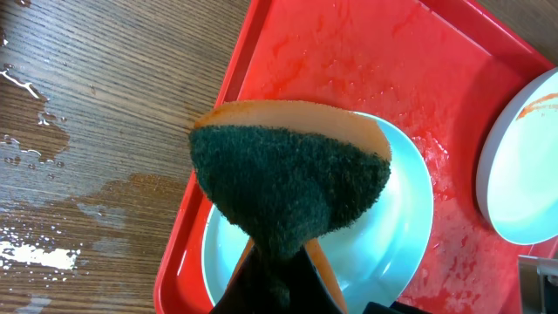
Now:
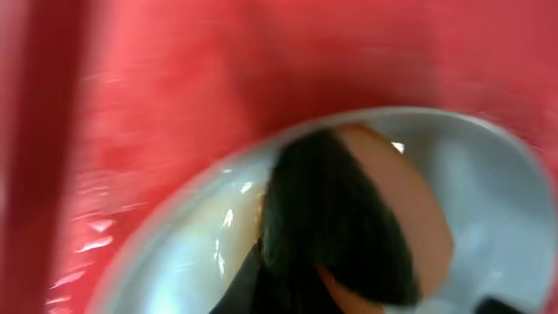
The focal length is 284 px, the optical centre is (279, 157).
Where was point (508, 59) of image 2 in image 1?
[409, 89]
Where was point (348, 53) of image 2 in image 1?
[337, 85]
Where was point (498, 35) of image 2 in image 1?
[402, 78]
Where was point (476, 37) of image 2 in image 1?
[393, 79]
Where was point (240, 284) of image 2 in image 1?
on the gripper
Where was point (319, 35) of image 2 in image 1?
[325, 77]
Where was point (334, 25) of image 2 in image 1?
[331, 73]
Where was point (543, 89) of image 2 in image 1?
[428, 104]
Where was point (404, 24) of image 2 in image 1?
[360, 73]
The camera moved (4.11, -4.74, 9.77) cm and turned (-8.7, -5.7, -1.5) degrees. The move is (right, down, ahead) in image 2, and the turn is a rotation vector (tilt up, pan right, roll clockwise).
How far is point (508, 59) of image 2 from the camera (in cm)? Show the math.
Match in image 1: (409, 89)
Lens distortion: small
Without the rotation = (409, 89) rotated by (8.7, 5.7, 1.5) degrees = (455, 40)
Shift in x = 455 - 508 = -53 px
Pixels from centre = 455 - 279 = 176 px
Depth = (focal length * move right - pixels from centre * move ahead) / shift = (284 * 4.11 - 176 * 9.77) / (-53) = (1167.24 - 1719.52) / (-53) = -552.28 / (-53) = 10.4 cm
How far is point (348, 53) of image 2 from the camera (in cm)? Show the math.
Match in image 1: (337, 85)
Lens distortion: small
Without the rotation = (337, 85) rotated by (8.7, 5.7, 1.5) degrees = (374, 36)
Shift in x = 374 - 348 = 26 px
Pixels from centre = 374 - 279 = 95 px
Depth = (focal length * move right - pixels from centre * move ahead) / shift = (284 * 4.11 - 95 * 9.77) / 26 = (1167.24 - 928.15) / 26 = 239.09 / 26 = 9.2 cm
